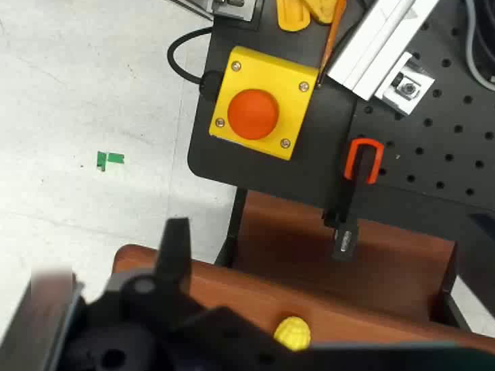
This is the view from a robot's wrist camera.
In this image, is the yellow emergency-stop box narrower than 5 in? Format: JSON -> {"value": true}
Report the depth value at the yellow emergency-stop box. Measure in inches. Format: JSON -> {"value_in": 17.2}
